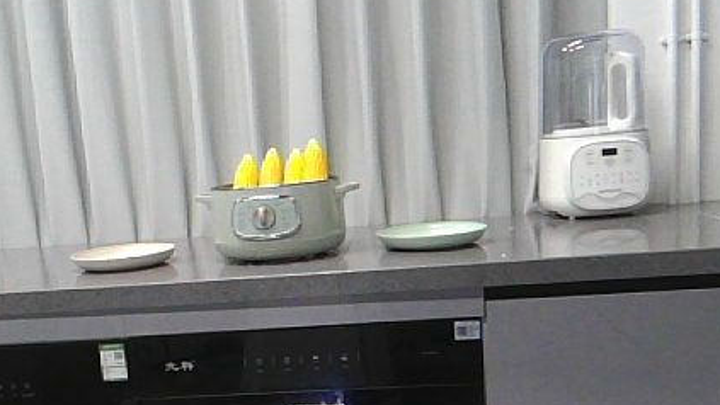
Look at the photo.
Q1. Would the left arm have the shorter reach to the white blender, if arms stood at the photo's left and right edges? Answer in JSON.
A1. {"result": "no"}

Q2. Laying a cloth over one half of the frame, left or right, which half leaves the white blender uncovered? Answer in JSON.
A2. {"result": "left"}

